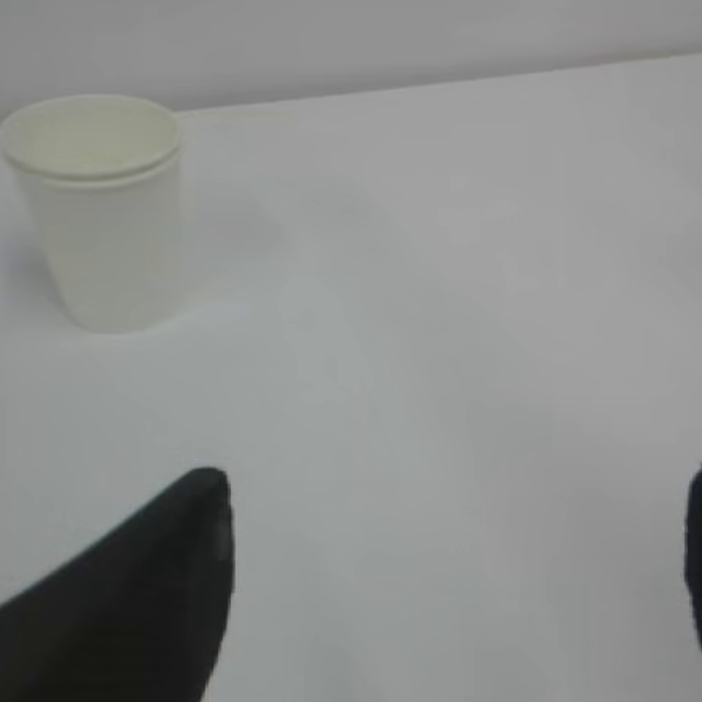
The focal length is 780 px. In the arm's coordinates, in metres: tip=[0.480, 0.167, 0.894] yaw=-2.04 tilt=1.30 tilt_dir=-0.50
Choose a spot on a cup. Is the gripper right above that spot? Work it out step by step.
Cup: pixel (113, 280)
Going straight down, the gripper lands: below the image
Gap right in the image ≈ -0.137 m
Gap up in the image ≈ 0.206 m
Image right, in the arm's axes = (cos(yaw), sin(yaw)) = (cos(-2.04), sin(-2.04)) = (-0.452, -0.892)
Image up, in the arm's axes = (-sin(yaw), cos(yaw)) = (0.892, -0.452)
Move = gap right × image right + gap up × image up = -0.137 × (-0.452, -0.892) + 0.206 × (0.892, -0.452) = (0.246, 0.029) m
New position = tip + move = (0.480, 0.167) + (0.246, 0.029) = (0.726, 0.196) m
Length of the move = √(0.246² + 0.029²) = 0.248 m
Lined up (within 0.02 m)? 0.248 ≥ 0.02, so no
